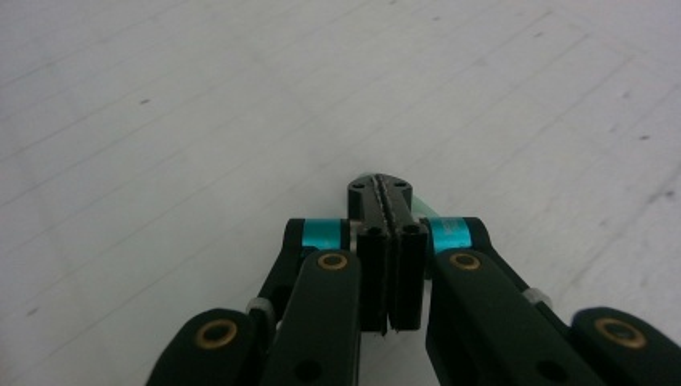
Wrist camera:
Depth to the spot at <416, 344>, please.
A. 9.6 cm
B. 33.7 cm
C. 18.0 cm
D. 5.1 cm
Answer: A. 9.6 cm
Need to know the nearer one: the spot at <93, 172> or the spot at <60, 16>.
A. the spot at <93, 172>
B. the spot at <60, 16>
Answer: A. the spot at <93, 172>
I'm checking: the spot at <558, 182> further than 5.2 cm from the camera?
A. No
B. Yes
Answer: B. Yes
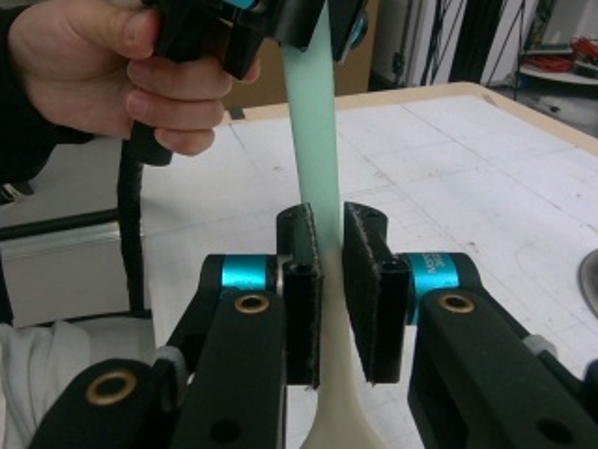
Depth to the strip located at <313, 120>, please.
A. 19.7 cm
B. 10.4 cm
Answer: B. 10.4 cm
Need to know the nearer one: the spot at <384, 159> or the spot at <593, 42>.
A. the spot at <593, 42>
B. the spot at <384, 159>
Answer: B. the spot at <384, 159>
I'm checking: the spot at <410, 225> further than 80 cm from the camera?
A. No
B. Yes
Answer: A. No
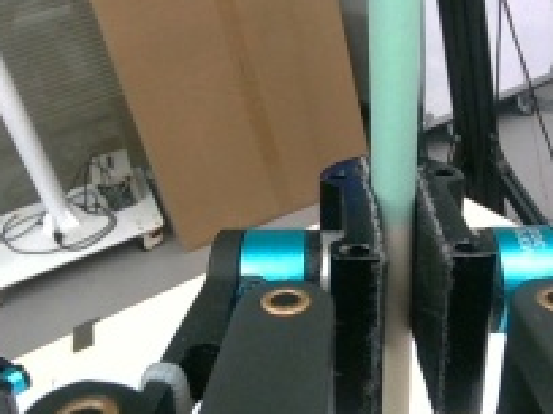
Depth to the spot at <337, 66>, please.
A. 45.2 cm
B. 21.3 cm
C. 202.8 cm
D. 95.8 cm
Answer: C. 202.8 cm
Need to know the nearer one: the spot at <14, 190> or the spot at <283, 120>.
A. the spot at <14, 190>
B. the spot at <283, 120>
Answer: B. the spot at <283, 120>
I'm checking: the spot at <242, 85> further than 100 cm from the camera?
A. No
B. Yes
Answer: B. Yes
